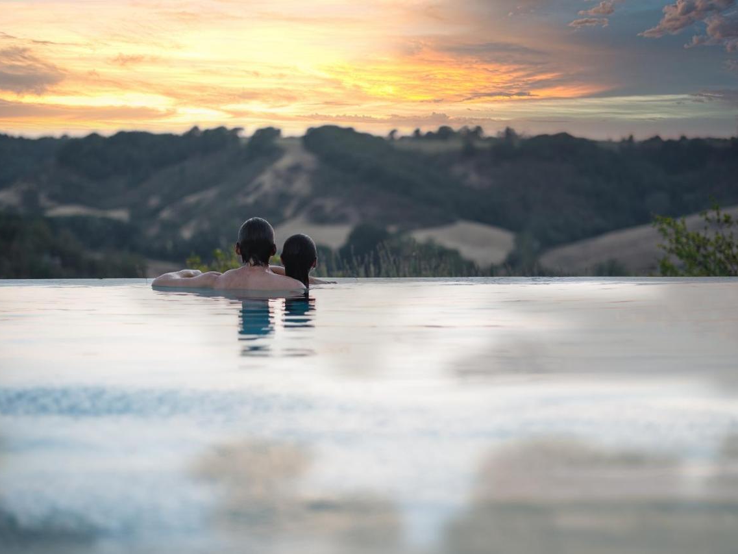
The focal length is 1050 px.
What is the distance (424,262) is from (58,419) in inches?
489

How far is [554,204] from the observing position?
4422 cm

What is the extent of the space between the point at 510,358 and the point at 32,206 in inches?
1781

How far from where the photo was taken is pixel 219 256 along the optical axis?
52.7 feet

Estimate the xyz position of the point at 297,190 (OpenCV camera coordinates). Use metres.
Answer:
(-3.29, -3.98, 48.25)

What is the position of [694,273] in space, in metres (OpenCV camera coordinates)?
(4.80, -0.05, 15.33)

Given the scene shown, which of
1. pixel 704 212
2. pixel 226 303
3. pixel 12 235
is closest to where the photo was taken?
pixel 226 303

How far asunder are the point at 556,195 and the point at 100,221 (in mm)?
19755

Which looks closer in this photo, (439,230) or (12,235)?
(12,235)

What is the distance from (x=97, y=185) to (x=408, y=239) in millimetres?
18952

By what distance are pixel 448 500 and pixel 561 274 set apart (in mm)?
14281

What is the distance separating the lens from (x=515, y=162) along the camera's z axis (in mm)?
46988

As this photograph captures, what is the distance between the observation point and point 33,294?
10.8m

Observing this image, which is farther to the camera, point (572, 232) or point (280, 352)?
point (572, 232)

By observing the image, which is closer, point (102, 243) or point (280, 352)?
point (280, 352)

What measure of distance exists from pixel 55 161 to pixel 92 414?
160 feet

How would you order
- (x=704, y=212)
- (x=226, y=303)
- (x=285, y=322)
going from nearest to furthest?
(x=285, y=322) < (x=226, y=303) < (x=704, y=212)

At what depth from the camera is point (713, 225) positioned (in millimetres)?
31607

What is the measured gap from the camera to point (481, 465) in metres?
2.70

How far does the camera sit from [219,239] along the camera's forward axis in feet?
134

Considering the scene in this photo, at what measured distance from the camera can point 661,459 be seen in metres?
2.77

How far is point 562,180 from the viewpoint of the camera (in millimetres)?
45425

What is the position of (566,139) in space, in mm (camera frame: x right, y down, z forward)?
(8770, -6087, 46326)
